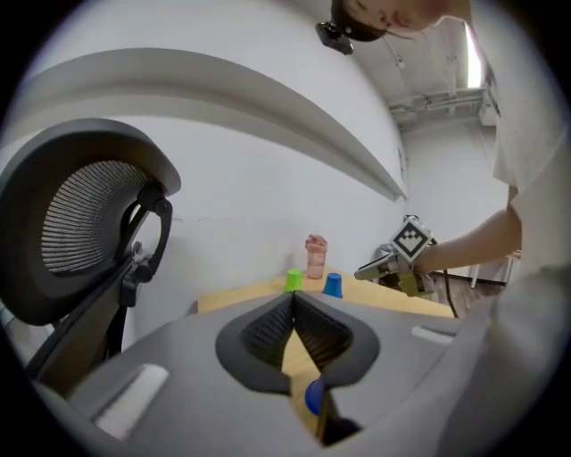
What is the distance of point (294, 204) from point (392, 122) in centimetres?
253.8

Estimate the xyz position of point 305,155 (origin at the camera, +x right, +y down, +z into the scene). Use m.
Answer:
(0.098, -0.369, 0.640)

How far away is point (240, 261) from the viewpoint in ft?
1.573

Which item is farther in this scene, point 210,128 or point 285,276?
point 285,276

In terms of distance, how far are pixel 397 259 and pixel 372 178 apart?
1301 millimetres

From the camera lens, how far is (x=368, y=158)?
2.877 feet

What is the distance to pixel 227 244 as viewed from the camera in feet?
1.474

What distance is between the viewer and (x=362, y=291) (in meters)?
0.424

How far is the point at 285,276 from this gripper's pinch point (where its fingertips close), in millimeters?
527

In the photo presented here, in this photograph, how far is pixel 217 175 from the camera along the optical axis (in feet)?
1.352

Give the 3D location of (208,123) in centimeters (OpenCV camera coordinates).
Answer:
(-27.7, -36.8, 36.5)

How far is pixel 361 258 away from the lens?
112.0 cm

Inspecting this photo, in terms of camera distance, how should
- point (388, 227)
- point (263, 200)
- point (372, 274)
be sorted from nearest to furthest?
point (372, 274) → point (263, 200) → point (388, 227)

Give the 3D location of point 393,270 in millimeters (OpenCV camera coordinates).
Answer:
(231, 93, 240)

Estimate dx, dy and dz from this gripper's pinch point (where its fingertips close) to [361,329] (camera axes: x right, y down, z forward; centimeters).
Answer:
(3.0, -0.1, -5.7)

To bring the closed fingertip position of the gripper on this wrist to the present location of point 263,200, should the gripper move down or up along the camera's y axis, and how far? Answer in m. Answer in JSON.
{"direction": "up", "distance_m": 0.161}

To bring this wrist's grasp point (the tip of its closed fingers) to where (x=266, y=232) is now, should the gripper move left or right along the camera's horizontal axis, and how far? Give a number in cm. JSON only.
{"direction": "left", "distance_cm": 9.0}

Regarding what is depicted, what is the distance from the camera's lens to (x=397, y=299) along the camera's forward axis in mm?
344

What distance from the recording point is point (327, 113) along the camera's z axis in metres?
0.485

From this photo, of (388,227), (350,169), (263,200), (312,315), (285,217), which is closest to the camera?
(312,315)

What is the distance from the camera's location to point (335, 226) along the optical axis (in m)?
0.827

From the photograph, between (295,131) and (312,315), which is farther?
(295,131)

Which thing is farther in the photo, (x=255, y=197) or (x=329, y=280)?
(x=255, y=197)

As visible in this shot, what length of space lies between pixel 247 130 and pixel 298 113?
0.255m

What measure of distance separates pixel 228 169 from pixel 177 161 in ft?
0.565

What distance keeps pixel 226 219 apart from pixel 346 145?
84.0 cm

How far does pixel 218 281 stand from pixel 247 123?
0.618 metres
